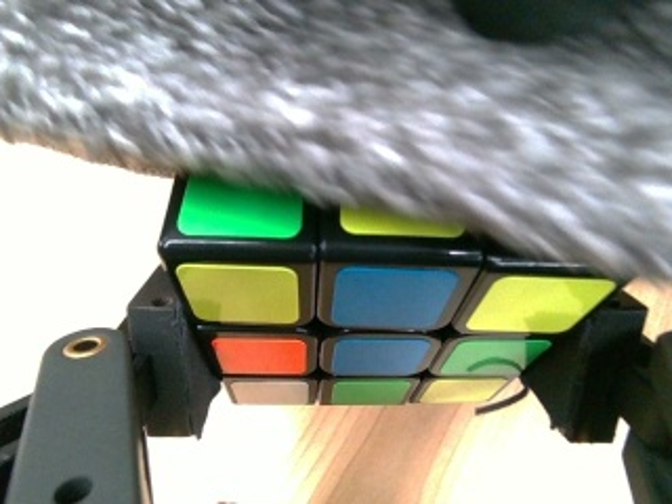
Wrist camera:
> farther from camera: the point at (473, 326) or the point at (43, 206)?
point at (43, 206)
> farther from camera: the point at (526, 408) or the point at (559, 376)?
point at (526, 408)
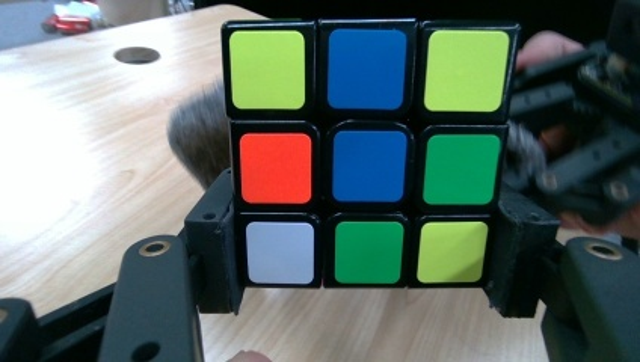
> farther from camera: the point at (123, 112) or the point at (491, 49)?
point at (123, 112)
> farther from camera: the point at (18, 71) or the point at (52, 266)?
point at (18, 71)
